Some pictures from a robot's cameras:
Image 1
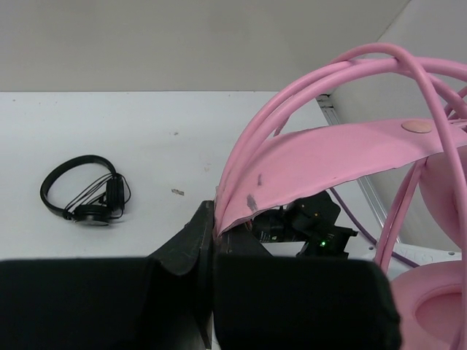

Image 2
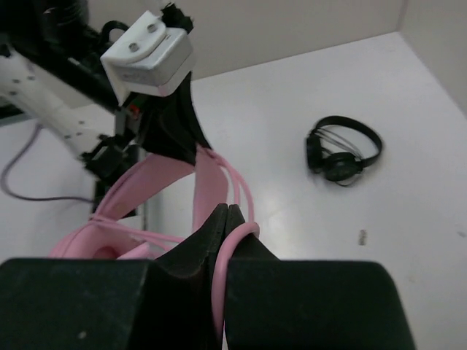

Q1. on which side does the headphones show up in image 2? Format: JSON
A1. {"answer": "right"}

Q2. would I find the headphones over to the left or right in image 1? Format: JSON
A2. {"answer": "left"}

